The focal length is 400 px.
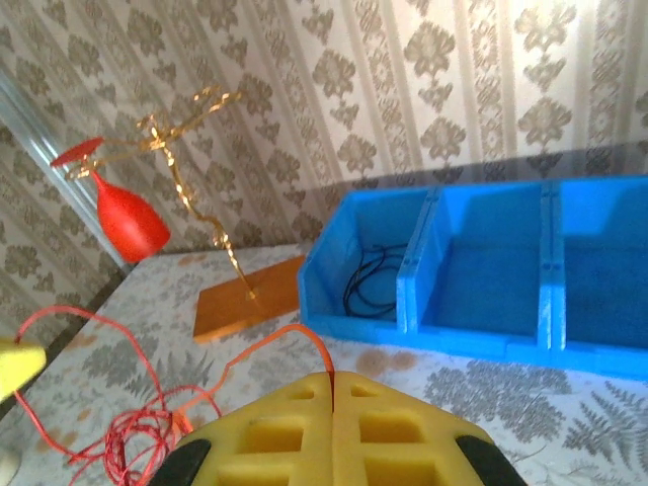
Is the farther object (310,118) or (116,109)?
(116,109)

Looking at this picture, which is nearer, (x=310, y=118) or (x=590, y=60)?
(x=590, y=60)

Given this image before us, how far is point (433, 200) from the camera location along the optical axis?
0.577 meters

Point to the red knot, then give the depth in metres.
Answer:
(132, 446), 0.538 metres

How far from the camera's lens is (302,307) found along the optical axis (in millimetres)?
546

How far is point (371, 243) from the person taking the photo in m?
0.698

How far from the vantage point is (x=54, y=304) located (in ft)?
2.715

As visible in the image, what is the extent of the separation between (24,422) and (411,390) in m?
0.627

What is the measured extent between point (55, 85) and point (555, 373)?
93.3cm

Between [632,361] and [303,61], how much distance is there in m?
0.556

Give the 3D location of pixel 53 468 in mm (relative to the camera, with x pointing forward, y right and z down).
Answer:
(549, -384, 317)

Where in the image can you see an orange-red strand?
(291, 328)

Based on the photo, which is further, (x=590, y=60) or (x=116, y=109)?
(x=116, y=109)

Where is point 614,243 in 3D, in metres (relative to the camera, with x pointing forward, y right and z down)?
(0.540, 0.397, 0.001)

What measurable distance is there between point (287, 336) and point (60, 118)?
2.091 ft

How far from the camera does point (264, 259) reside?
2.600 ft

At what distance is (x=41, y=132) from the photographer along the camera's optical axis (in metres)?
0.798

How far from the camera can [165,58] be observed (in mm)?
646

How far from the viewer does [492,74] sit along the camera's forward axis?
21.26 inches
